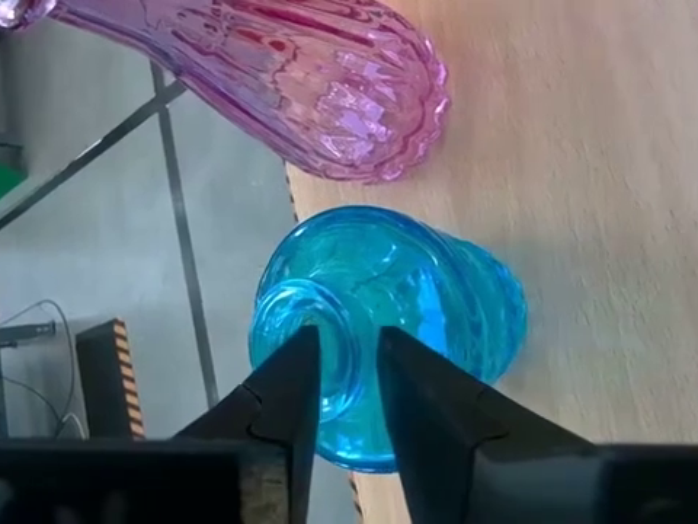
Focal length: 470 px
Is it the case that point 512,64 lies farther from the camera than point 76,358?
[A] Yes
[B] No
B
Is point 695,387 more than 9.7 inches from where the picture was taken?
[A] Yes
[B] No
B
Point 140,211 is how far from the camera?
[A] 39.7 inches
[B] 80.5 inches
B
